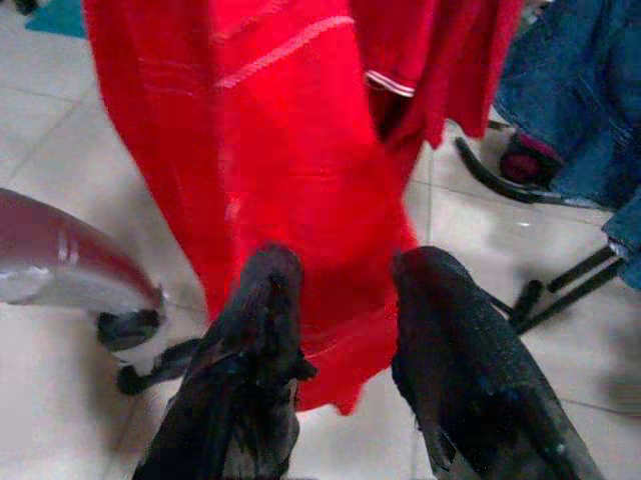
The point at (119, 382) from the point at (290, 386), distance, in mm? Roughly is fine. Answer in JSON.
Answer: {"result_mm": 842}
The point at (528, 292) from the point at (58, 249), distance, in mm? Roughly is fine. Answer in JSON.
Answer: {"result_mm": 949}
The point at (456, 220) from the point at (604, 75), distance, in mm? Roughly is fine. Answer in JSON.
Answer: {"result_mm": 622}
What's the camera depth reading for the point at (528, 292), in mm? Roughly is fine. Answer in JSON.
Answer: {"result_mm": 939}
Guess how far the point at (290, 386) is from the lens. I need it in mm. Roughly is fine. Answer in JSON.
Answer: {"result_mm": 69}
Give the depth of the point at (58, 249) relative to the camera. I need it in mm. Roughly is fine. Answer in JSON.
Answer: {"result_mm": 387}
